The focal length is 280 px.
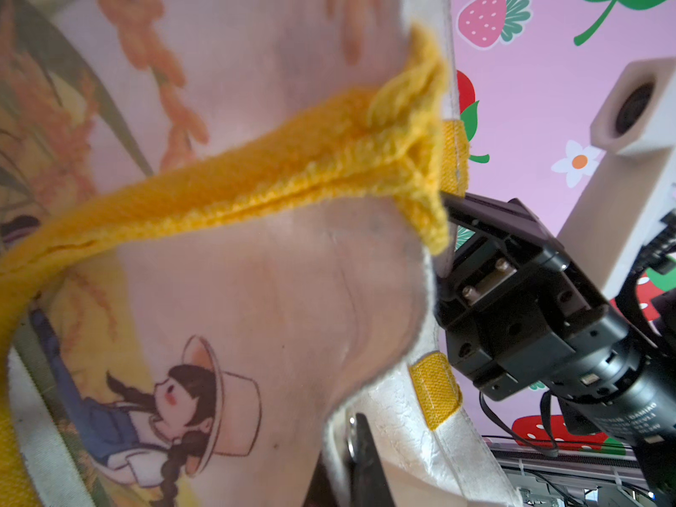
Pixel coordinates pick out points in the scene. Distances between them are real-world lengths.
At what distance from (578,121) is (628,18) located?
0.115 meters

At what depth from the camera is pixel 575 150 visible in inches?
16.50

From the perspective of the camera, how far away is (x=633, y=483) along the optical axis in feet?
1.532

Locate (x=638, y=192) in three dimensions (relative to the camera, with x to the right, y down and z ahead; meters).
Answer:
(0.122, -0.023, 0.111)

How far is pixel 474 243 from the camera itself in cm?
14.7

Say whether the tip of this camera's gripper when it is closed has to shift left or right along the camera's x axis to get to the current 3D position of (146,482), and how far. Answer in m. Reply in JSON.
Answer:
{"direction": "left", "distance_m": 0.094}

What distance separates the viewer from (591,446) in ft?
1.696

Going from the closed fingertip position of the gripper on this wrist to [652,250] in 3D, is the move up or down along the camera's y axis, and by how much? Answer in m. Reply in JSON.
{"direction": "up", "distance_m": 0.056}

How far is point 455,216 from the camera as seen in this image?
0.446ft

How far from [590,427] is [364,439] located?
17.5 cm

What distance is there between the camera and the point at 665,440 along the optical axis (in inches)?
5.69

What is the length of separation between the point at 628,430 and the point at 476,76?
473 mm

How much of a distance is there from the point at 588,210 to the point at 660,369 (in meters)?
0.088

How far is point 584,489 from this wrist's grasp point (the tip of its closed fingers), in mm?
731

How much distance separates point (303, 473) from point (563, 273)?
0.464 ft

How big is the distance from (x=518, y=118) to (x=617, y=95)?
1.242 ft

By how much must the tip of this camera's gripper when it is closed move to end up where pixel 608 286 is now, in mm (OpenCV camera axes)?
(114, -41, 25)

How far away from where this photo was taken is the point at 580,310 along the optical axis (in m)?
0.110

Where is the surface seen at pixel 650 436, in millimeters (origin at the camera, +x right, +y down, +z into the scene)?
(173, 94, 145)

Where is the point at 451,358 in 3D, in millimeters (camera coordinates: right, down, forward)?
(57, 50, 138)

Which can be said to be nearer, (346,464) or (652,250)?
(346,464)

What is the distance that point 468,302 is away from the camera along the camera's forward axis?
0.142 metres

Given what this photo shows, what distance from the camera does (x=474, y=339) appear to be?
132 millimetres

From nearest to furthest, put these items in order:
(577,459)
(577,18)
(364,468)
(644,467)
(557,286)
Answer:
(364,468) → (557,286) → (644,467) → (577,18) → (577,459)

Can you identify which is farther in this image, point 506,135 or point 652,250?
point 506,135

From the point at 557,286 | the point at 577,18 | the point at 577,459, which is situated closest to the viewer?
the point at 557,286

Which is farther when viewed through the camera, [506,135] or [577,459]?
[577,459]
